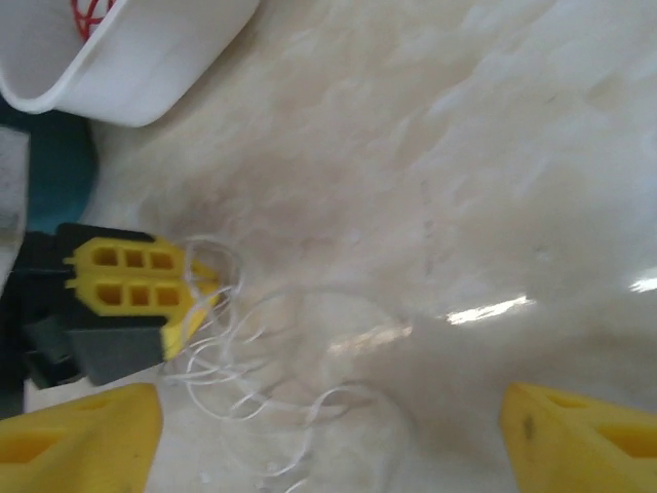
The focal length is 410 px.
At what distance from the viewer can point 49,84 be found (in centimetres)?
23.0

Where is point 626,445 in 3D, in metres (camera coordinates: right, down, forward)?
(0.054, 0.035, 0.072)

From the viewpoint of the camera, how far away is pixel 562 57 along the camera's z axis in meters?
0.142

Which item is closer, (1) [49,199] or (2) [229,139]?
(2) [229,139]

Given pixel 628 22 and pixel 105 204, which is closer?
pixel 628 22

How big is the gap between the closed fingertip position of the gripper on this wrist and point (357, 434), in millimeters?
88

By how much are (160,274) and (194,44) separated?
0.380 ft

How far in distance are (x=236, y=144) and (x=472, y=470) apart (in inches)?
7.25

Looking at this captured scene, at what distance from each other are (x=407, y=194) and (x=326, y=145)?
0.153ft

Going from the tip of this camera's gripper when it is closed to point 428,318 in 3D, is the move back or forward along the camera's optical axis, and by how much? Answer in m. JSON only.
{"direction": "forward", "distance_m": 0.065}

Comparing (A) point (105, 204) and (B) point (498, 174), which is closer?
(B) point (498, 174)

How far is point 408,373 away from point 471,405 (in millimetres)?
26

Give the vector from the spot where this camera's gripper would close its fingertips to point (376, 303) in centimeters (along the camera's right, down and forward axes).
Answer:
(1.9, -1.3, 7.7)

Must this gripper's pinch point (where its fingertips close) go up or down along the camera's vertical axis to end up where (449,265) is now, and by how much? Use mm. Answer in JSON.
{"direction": "up", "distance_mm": 30}

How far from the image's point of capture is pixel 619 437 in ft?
0.234

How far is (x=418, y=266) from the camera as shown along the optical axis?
0.162 meters

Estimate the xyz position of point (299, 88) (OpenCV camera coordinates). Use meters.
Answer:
(-0.014, -0.079, 0.197)

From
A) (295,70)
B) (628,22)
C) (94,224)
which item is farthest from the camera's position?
(94,224)

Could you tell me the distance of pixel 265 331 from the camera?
0.197m

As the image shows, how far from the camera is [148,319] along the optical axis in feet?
0.531

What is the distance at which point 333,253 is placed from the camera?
18.2cm

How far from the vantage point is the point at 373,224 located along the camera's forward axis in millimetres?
173

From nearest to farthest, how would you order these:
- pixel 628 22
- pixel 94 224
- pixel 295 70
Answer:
pixel 628 22 → pixel 295 70 → pixel 94 224

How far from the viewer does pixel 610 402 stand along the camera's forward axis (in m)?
0.128

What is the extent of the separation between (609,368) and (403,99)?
125 millimetres

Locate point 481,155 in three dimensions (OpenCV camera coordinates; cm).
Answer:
(5.8, -3.6, 15.3)

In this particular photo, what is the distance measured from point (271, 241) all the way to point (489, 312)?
10.5 centimetres
